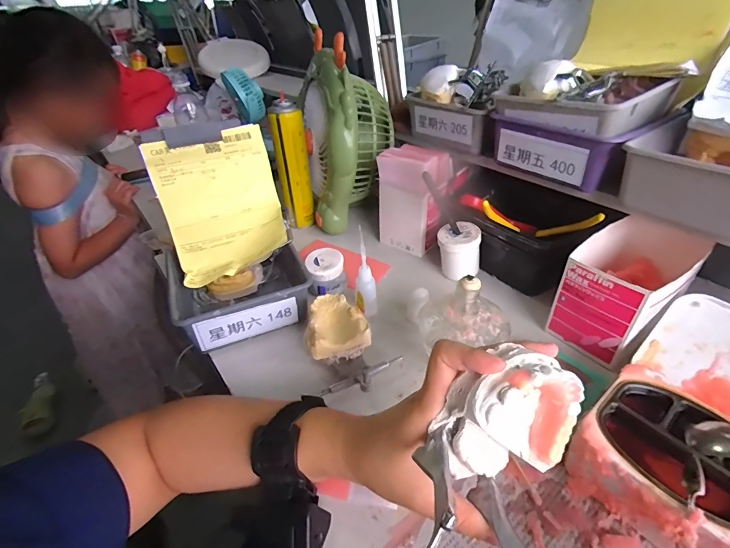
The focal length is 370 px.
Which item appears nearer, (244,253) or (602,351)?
(602,351)

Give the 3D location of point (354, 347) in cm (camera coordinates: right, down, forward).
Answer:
(-1.1, 7.8, 39.5)

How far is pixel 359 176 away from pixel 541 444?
1.575 feet

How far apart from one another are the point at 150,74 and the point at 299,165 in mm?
1052

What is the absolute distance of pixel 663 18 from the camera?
17.78 inches

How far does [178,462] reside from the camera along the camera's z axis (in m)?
0.31

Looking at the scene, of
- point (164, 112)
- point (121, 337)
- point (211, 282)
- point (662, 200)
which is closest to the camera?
point (662, 200)

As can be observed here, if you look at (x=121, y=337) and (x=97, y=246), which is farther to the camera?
(x=121, y=337)

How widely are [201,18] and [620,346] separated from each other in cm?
218.3

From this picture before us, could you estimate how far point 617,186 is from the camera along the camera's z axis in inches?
15.93

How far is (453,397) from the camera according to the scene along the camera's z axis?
0.749 feet

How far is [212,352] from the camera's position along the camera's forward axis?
1.429 feet

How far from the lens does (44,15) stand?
649 millimetres

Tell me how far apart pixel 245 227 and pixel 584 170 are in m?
0.43

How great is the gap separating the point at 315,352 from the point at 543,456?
0.23m

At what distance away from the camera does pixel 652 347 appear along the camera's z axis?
1.195 feet

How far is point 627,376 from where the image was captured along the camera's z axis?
326 mm

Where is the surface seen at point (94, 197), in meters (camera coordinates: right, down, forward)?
(-0.572, -0.161, 0.787)

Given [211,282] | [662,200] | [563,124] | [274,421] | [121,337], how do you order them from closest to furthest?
[274,421] → [662,200] → [563,124] → [211,282] → [121,337]

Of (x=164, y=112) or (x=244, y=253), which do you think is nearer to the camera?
(x=244, y=253)

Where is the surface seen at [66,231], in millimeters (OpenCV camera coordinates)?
(-625, -90, 779)

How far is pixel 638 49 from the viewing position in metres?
0.47

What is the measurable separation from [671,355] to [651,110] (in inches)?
11.18
